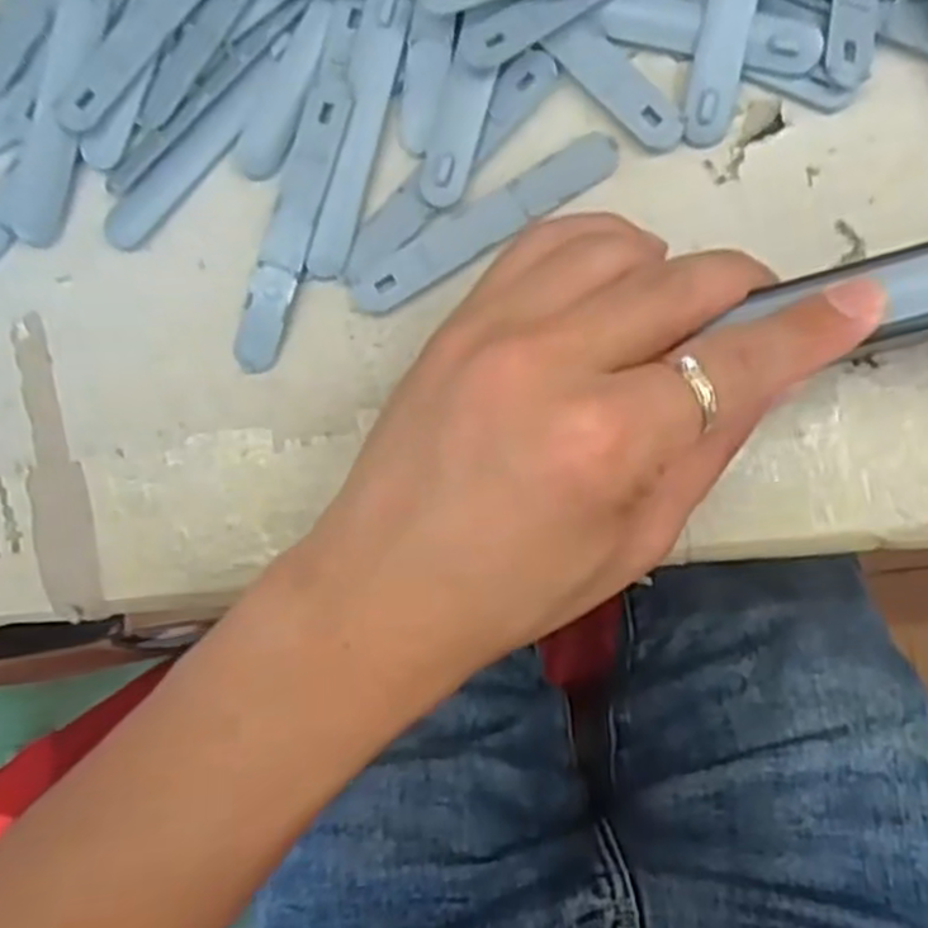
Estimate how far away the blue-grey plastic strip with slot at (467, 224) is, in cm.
29.0
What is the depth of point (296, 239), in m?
0.292
